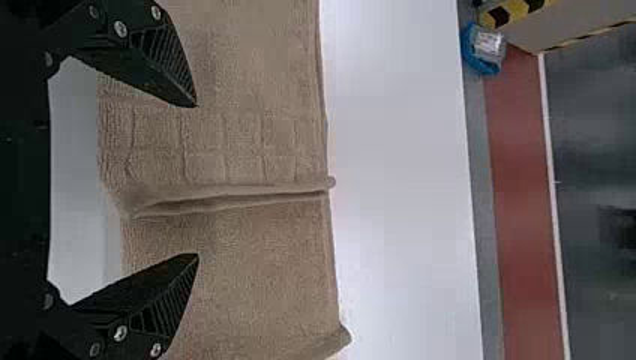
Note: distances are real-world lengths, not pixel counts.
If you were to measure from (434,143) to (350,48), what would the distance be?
0.159 metres

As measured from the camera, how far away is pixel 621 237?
11.372 ft

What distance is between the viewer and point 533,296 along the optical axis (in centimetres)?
222.8

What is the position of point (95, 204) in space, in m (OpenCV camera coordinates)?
(-0.149, 0.017, 0.211)

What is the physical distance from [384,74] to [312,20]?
10.9 centimetres

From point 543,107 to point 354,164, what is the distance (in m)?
2.865

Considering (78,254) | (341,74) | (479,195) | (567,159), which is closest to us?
(78,254)

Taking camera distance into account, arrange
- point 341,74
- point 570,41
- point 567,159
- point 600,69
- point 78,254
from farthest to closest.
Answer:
point 600,69
point 567,159
point 570,41
point 341,74
point 78,254

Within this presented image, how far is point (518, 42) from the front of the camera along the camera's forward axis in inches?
89.60

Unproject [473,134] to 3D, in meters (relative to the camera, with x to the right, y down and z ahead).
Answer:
(0.896, -0.265, 1.934)

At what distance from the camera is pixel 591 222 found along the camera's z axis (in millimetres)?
2987

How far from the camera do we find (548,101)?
8.598ft

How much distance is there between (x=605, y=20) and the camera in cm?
201.9

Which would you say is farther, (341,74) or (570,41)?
(570,41)

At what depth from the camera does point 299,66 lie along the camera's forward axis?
29.1 centimetres

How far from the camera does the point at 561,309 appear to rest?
2477 mm

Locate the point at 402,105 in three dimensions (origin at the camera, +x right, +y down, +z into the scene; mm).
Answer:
(94, -86, 383)

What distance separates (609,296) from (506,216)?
2071mm

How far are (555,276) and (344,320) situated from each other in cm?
284.7

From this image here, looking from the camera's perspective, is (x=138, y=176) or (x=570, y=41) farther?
(x=570, y=41)

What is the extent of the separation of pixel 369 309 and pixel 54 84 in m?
0.316

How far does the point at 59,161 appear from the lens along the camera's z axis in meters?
0.202

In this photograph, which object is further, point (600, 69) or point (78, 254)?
point (600, 69)
